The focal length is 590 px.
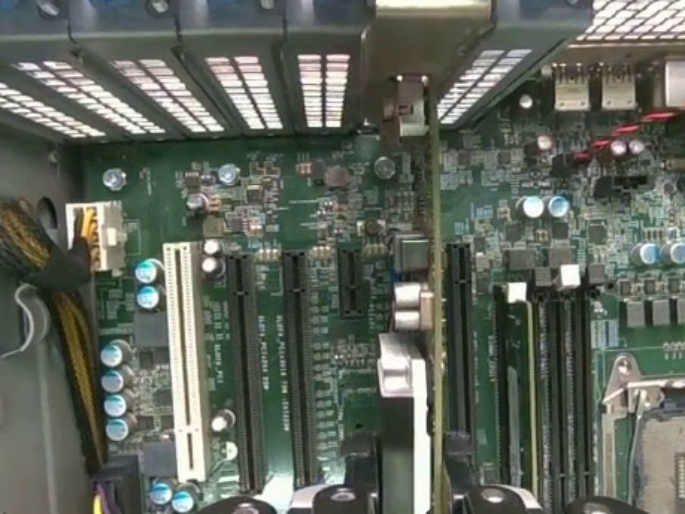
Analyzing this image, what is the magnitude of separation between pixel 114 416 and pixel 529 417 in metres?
0.156

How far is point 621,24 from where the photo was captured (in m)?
0.175

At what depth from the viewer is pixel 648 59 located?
202mm

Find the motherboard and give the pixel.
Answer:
[273,217]

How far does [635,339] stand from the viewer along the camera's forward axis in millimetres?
229

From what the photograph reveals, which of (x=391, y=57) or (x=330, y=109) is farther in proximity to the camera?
(x=330, y=109)

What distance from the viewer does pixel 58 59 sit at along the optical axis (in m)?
0.126

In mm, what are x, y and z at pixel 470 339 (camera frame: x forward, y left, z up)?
(223, -49, -32)

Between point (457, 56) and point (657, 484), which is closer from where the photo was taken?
point (457, 56)

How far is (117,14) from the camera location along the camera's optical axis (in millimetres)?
114

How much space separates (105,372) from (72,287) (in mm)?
60

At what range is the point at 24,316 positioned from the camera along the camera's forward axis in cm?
17.8

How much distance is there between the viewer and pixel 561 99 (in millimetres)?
212

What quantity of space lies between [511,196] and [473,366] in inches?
2.67

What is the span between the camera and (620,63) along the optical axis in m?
0.208

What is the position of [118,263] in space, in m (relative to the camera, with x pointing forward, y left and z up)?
(0.216, 0.080, -0.002)

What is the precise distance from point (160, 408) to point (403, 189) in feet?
0.408

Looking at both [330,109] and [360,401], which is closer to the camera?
[330,109]

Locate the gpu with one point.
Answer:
(408, 353)
